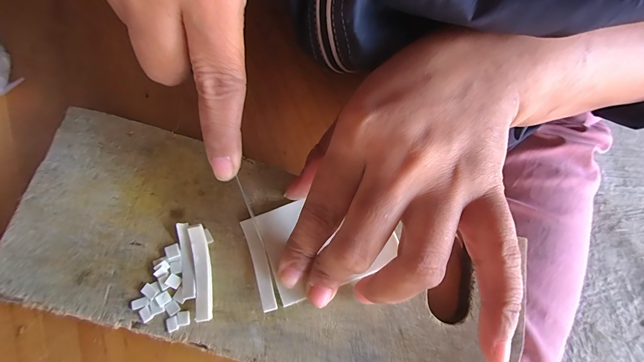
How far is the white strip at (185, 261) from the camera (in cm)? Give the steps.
Edge pixels: (183, 223), (189, 299)
Real size ≈ 3.9 cm
Size in the image = √((189 - 183)² + (299 - 223)²) = 76 px
Focal length ≈ 300 px
Depth = focal length × real size / size in the image = 300 × 3.9 / 76 = 15.4 cm
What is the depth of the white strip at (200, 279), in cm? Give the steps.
Edge pixels: (197, 224), (205, 321)
Real size ≈ 4.9 cm
Size in the image = √((205 - 197)² + (321 - 224)²) = 97 px
Depth = focal length × real size / size in the image = 300 × 4.9 / 97 = 15.2 cm
